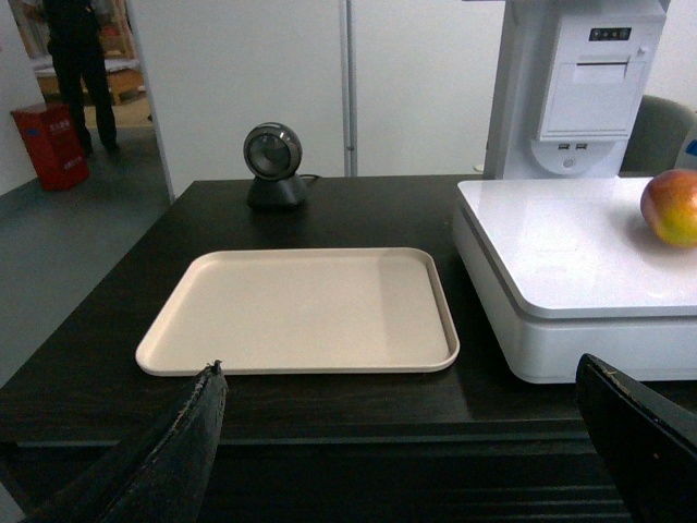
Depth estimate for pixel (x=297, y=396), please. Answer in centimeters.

38.0 centimeters or so.

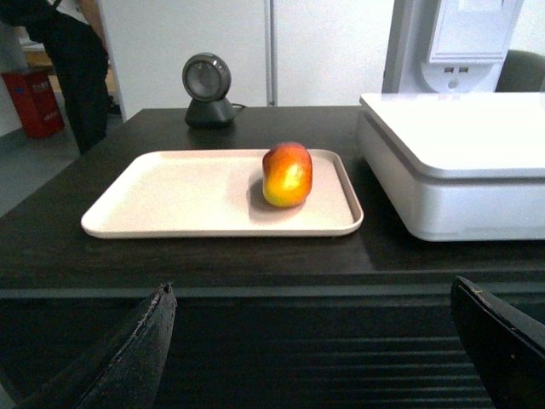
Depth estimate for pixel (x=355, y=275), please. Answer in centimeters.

31.3 centimeters or so.

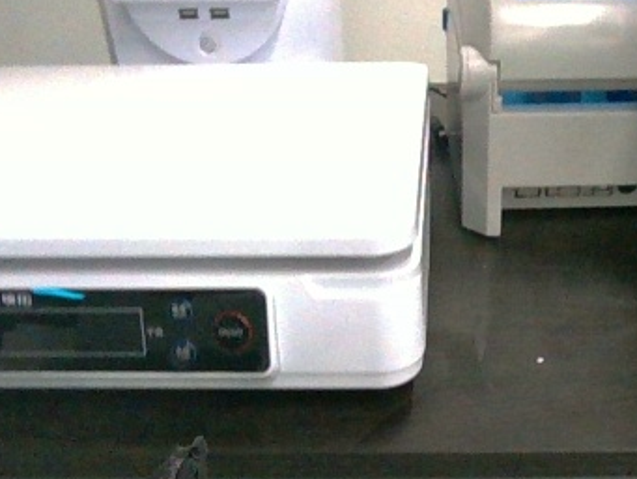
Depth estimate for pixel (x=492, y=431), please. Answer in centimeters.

31.9 centimeters or so.

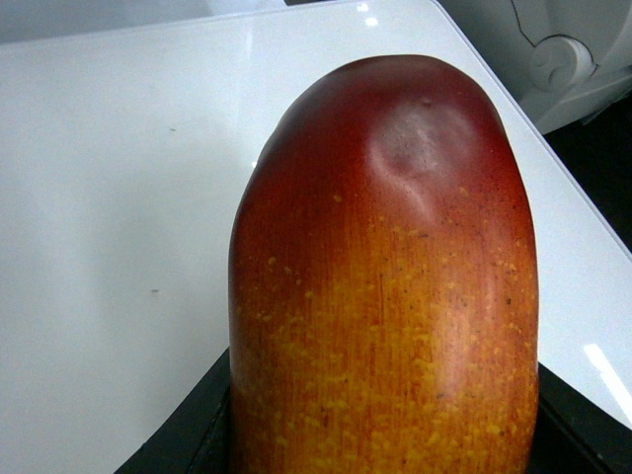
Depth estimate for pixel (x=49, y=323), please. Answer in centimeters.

14.6 centimeters or so.

